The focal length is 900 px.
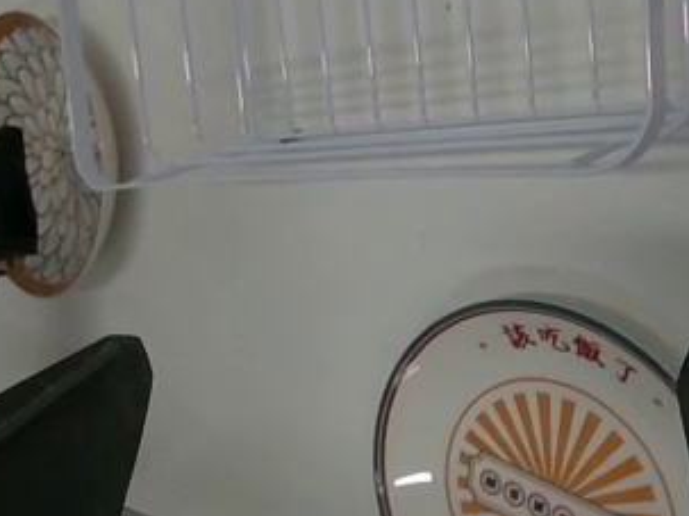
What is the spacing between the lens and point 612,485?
15.19 inches

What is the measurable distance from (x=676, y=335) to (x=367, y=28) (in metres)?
0.214

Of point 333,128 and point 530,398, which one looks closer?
point 530,398

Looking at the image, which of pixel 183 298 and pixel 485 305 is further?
pixel 183 298

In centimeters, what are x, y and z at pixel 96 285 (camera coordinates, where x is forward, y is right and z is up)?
(68.2, -18.3, -2.0)

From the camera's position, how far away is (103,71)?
63.1cm

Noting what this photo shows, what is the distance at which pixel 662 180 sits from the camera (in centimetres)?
35.3

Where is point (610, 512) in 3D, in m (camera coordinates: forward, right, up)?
(0.389, 0.117, -0.113)

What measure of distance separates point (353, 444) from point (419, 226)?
0.453ft

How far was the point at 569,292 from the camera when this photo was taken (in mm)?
393

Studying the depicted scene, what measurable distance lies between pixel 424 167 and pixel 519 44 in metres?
0.079

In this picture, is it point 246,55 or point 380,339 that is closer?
point 380,339

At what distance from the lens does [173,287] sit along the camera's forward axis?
0.611m

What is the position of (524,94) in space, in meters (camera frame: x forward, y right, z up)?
(0.393, 0.080, 0.073)

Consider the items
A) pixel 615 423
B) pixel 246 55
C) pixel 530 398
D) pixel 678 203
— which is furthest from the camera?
pixel 246 55

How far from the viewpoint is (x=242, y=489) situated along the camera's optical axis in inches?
23.19

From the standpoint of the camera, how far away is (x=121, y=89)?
61.8cm

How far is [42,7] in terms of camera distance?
0.679 m

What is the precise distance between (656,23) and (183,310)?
375mm

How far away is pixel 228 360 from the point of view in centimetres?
58.0

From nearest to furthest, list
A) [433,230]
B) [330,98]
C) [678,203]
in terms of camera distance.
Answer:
[678,203] < [433,230] < [330,98]

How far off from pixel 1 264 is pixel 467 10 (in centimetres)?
34.1

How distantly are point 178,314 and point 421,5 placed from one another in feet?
0.939
